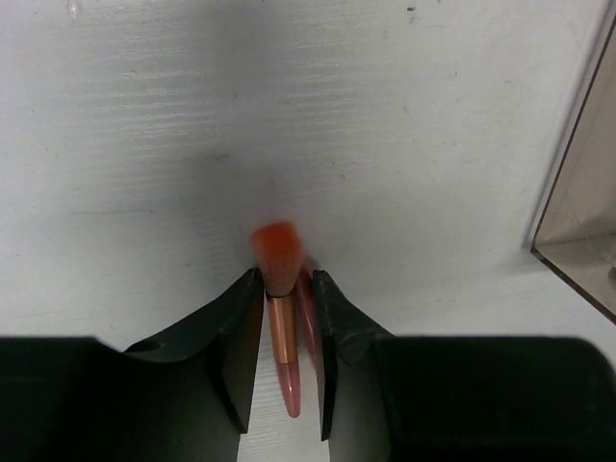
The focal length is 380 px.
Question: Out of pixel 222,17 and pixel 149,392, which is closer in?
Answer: pixel 149,392

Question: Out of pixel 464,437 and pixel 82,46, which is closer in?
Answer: pixel 464,437

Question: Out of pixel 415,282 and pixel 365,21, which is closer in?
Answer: pixel 365,21

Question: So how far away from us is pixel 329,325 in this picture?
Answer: 0.089 m

